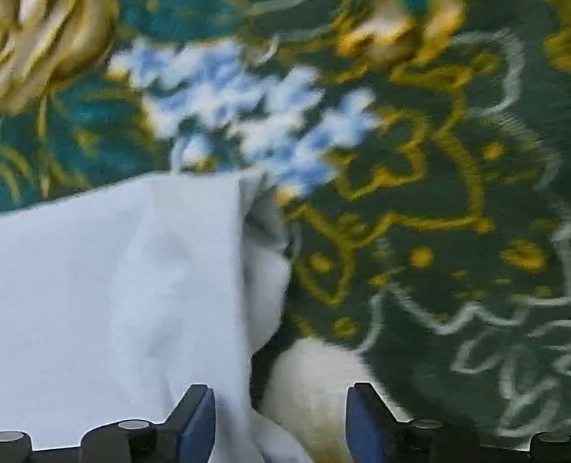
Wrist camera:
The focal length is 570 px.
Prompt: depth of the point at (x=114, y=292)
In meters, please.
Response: ~0.168m.

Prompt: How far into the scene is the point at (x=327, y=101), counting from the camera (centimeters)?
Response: ~23.7cm.

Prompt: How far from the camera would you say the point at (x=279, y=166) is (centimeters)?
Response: ~23.3cm.

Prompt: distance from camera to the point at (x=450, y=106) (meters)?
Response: ~0.223m.

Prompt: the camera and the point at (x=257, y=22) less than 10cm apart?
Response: No.

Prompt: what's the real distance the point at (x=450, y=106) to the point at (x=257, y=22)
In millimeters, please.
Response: ~99mm.

